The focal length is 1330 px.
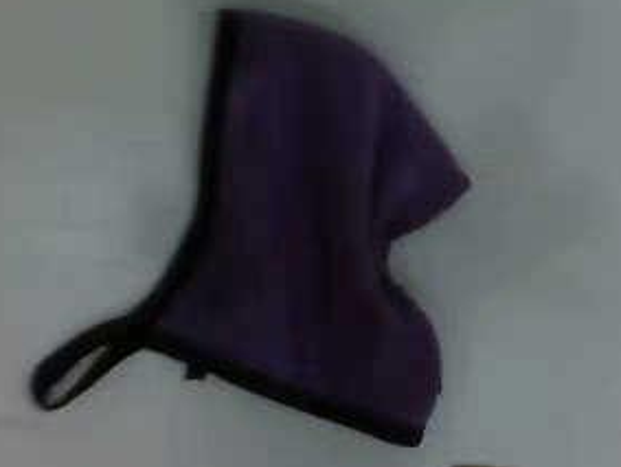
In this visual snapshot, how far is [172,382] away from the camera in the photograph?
19.21 inches

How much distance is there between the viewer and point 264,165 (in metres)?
0.48

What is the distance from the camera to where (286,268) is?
0.48 m

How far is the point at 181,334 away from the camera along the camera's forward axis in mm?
481

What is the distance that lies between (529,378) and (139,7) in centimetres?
20.0

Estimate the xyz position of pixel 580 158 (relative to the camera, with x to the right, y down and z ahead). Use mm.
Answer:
(101, -28, 500)

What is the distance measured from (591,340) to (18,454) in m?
0.22

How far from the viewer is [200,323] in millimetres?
480

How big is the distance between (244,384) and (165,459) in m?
0.04

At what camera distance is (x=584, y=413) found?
51.0 cm

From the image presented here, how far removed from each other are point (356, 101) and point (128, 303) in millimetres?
110

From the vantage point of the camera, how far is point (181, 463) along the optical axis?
491 millimetres

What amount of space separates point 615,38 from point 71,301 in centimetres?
22.3

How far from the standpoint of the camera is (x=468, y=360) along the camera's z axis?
0.50 meters

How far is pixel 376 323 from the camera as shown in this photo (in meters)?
0.49

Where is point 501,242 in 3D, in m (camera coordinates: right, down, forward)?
(0.072, 0.003, 0.499)

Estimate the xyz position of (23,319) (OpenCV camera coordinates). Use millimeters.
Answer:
(-102, 30, 478)

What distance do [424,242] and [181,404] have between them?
0.11 metres
